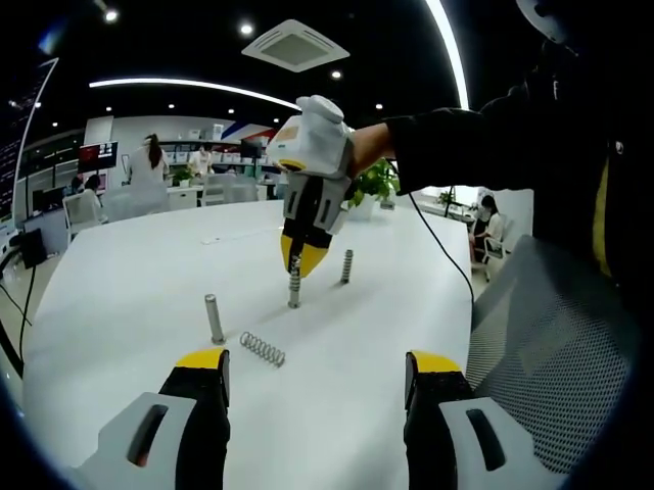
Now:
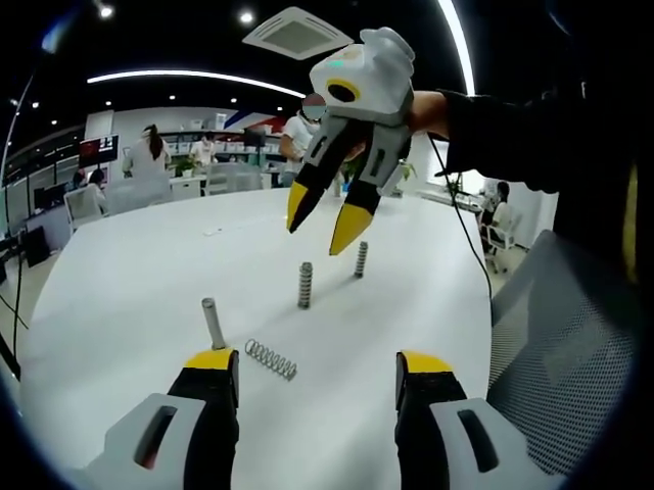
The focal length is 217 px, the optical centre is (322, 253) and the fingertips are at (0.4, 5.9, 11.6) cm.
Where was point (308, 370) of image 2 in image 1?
[297, 359]
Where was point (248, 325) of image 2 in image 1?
[244, 320]
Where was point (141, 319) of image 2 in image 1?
[144, 315]
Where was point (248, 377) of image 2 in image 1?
[241, 367]
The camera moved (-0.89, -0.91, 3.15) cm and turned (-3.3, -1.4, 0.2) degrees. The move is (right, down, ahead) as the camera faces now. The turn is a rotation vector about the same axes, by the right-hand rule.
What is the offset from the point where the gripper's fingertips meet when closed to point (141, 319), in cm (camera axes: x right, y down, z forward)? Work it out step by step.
In image 1: (144, 315)
Lens distortion: significant, but it mostly cancels in the depth
Without the rotation = (144, 315) rotated by (3.3, 1.4, -0.2) degrees = (155, 301)
Disparity in y = 301 - 319 = -18 px
Pixels from centre = 301 - 253 = 48 px
Depth = (focal length * move down - pixels from centre * move ahead) / disparity = (217 * (-0.91) - 48 * 3.15) / (-18) = (-197.47 - 151.2) / (-18) = -348.67 / (-18) = 19.4 cm
Right of the camera: about -22.9 cm
Down from the camera: about 8.3 cm
From the fingertips = (right, down, depth) - fingertips = (-22.9, 8.3, 19.4) - (0.4, 5.9, 11.6) = (-23.3, 2.4, 7.8) cm
Between the fingers? no
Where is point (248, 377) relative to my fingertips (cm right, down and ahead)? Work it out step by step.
In image 1: (241, 367)
Lens distortion: too large to triangulate
Depth: about 15.7 cm
Right of the camera: about -6.4 cm
Down from the camera: about 10.7 cm
From the fingertips = (right, down, depth) - fingertips = (-6.4, 10.7, 15.7) - (0.4, 5.9, 11.6) = (-6.8, 4.8, 4.1) cm
Between the fingers? no
